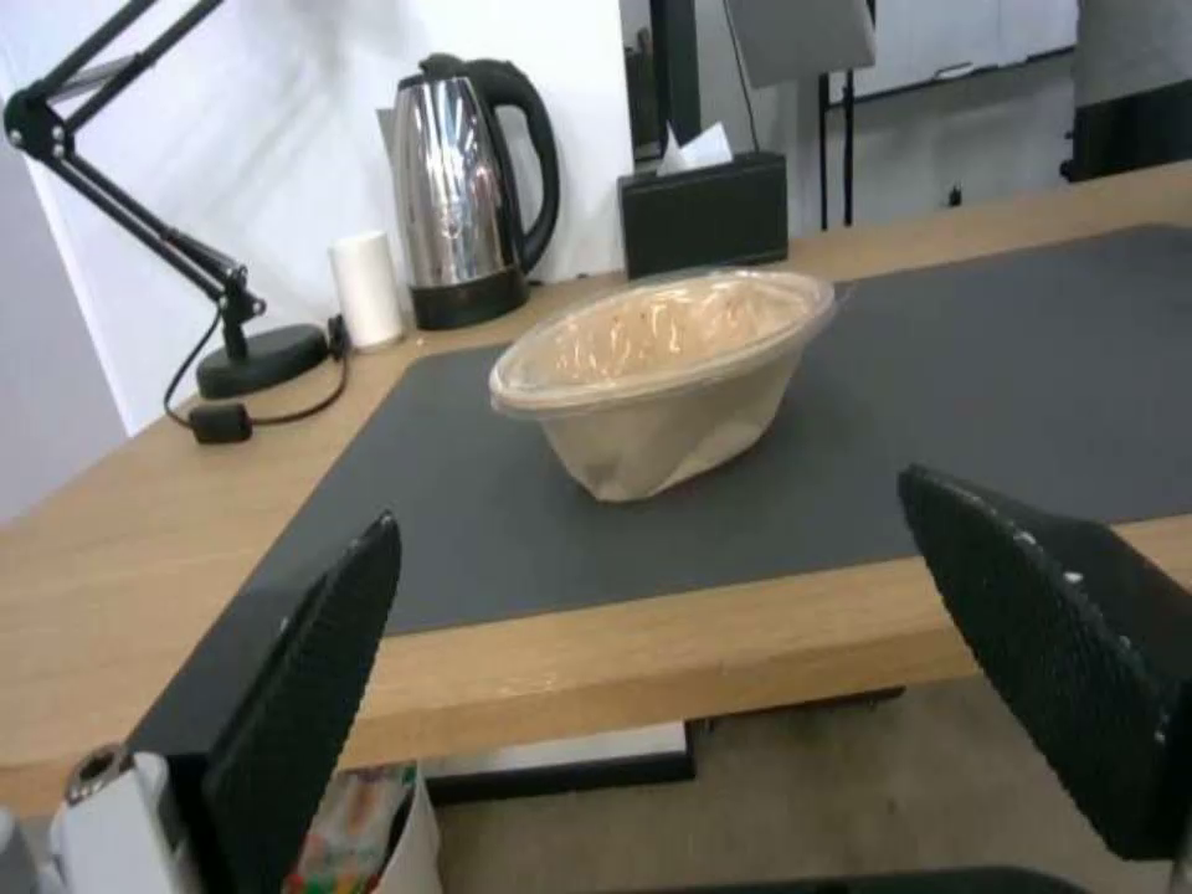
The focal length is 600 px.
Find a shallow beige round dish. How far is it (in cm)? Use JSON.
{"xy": [647, 383], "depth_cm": 27.9}
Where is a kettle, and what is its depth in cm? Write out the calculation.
Position in the image: (469, 252)
Edge pixels: (396, 197), (557, 176)
Apparent size = √((557 - 396)² + (197 - 176)²) = 162 px
Physical size ≈ 19.6 cm
Distance from the camera = focal length × physical size / apparent size = 600 × 19.6 / 162 = 72.6 cm
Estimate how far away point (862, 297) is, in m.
0.567
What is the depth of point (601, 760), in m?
1.160
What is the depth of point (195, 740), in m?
0.072
